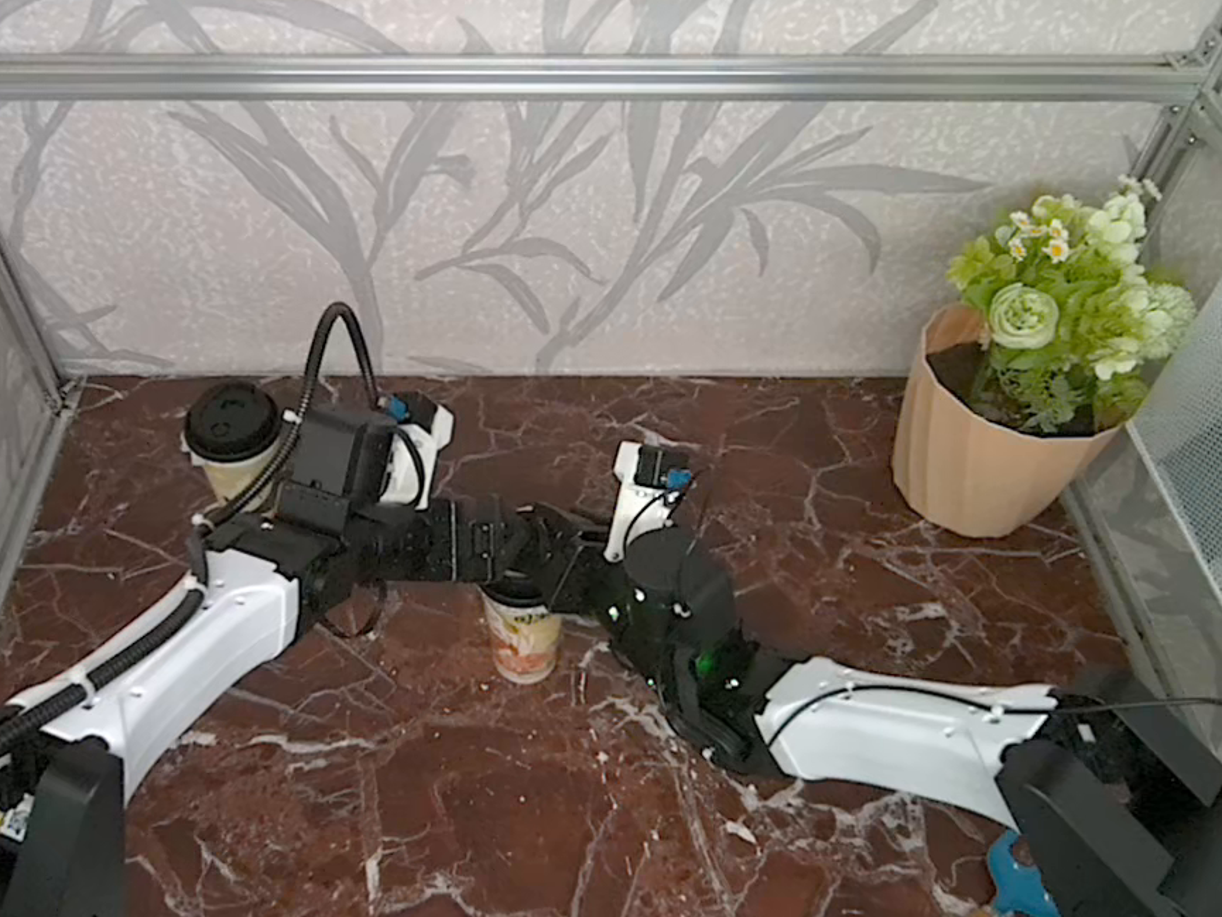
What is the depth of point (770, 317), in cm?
121.6
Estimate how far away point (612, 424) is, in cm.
118.8
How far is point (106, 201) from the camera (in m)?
1.085
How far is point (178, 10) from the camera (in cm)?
93.0
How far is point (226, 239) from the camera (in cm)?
112.5
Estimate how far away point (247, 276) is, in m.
1.162
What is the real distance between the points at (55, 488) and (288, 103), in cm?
48.9
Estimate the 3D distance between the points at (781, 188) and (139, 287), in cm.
71.0
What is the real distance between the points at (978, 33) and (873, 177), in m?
0.161
